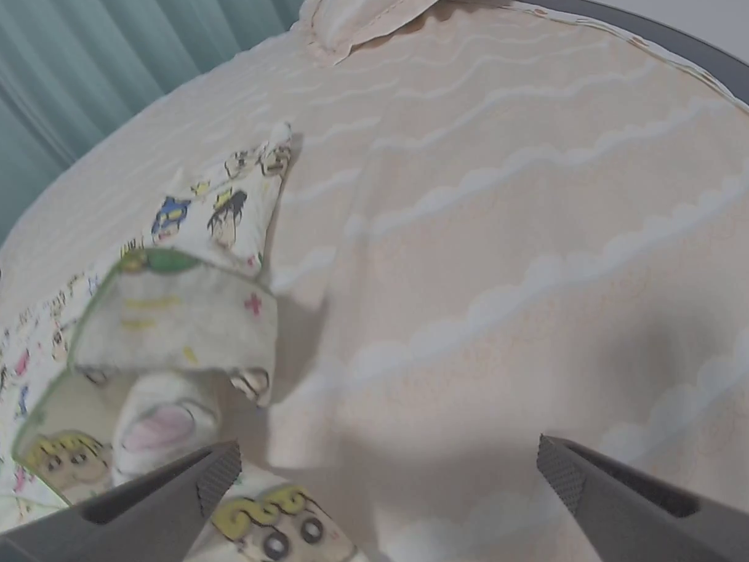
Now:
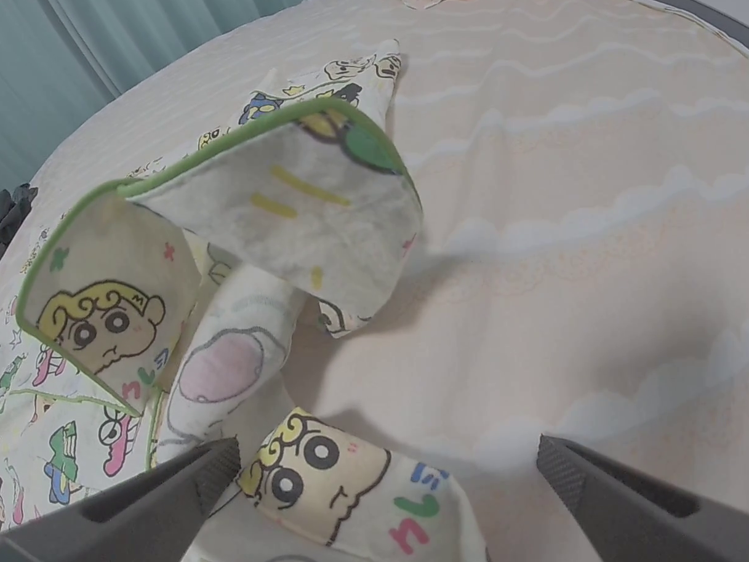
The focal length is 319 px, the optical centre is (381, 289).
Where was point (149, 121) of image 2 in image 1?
[90, 208]
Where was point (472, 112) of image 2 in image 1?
[345, 210]
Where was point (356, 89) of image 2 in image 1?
[242, 197]
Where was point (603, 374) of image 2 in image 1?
[429, 504]
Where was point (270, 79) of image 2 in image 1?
[178, 179]
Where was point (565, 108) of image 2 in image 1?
[436, 192]
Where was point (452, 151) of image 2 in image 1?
[320, 264]
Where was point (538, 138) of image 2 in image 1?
[400, 239]
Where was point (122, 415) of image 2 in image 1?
hidden
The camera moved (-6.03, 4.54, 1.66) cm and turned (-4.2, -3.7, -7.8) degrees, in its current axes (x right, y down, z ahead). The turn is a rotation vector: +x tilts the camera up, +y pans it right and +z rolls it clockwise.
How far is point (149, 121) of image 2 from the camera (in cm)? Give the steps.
In image 1: (90, 208)
Lens distortion: too large to triangulate
Depth by eye ≈ 43.5 cm
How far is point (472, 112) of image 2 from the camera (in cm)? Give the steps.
In image 1: (345, 210)
Lens distortion: too large to triangulate
Depth by eye ≈ 18.5 cm
